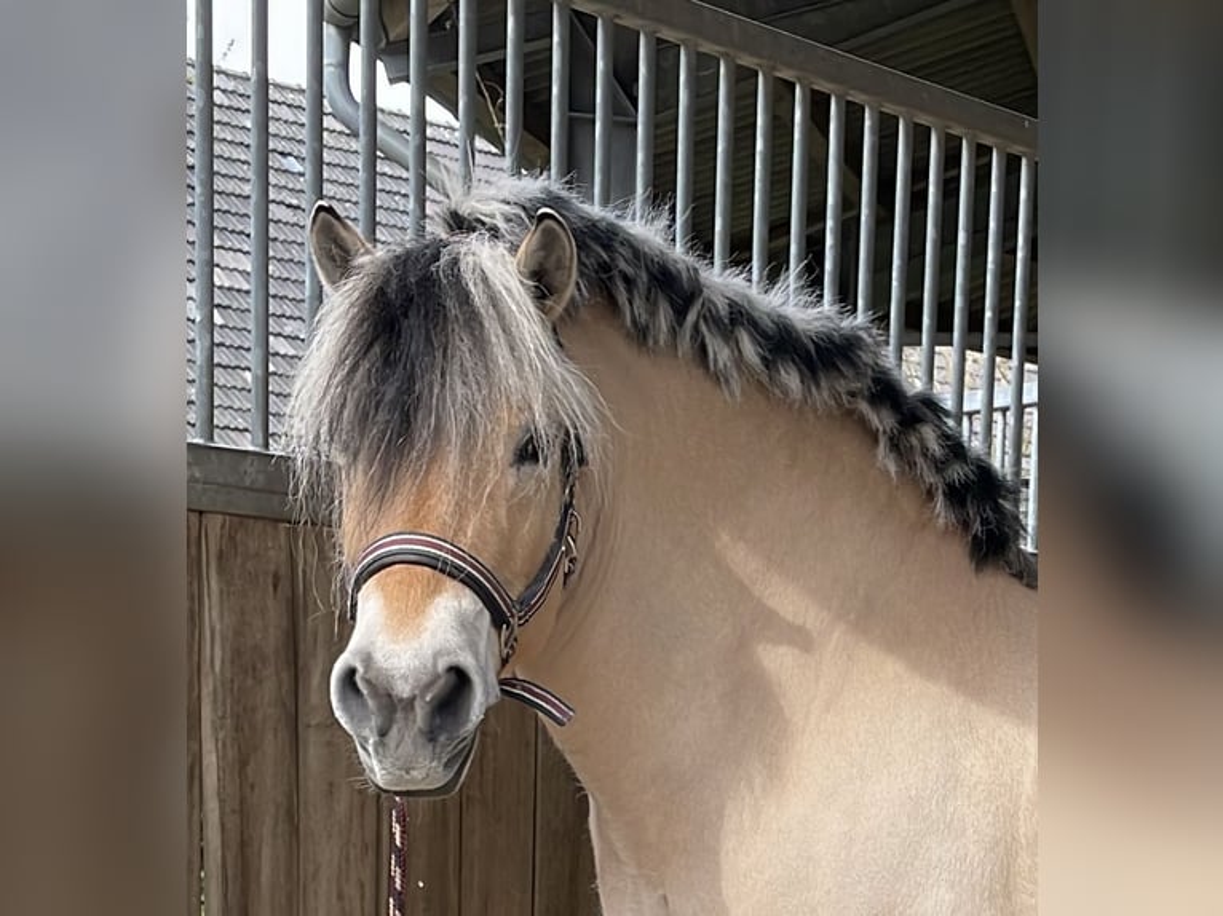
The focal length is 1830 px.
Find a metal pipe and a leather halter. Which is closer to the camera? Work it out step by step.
Metal pipe: at (1021, 316), depth ≈ 379.3 cm
Leather halter: at (489, 580), depth ≈ 228.0 cm
Depths: 228.0 < 379.3
Answer: leather halter
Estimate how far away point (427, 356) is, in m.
2.34
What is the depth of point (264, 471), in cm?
290.1
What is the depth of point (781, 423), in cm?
252.4
